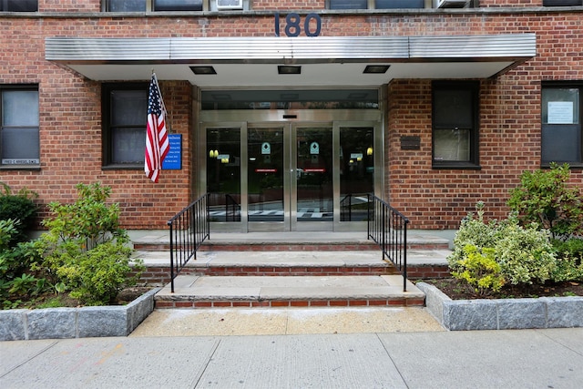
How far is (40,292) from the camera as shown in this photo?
5102 mm

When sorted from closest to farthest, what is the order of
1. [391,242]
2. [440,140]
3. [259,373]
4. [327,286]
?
[259,373] < [327,286] < [391,242] < [440,140]

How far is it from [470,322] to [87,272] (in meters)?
4.48

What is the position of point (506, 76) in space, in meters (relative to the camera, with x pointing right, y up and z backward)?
(4.27, 2.35, -7.35)

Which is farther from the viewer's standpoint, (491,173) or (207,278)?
(491,173)

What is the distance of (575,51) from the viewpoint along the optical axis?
7258 mm

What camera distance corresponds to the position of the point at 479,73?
23.3ft

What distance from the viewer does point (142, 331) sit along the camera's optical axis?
4.30 metres

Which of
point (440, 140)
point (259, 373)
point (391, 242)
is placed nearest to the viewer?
point (259, 373)

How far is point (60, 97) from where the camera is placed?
24.4 ft

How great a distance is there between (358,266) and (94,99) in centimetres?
609

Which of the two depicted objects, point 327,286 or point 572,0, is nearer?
point 327,286

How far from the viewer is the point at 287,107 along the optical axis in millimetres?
8070

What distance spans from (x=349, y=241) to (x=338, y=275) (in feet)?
3.57

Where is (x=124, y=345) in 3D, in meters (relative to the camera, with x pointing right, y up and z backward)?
(-1.78, -1.61, -3.95)

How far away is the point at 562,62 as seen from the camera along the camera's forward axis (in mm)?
7281

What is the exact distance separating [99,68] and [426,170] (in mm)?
6514

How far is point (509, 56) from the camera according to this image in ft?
20.0

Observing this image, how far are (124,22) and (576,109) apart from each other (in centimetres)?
923

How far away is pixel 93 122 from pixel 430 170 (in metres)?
6.85

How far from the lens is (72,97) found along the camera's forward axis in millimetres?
7438

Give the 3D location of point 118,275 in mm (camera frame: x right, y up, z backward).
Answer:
(-2076, -975, -4457)
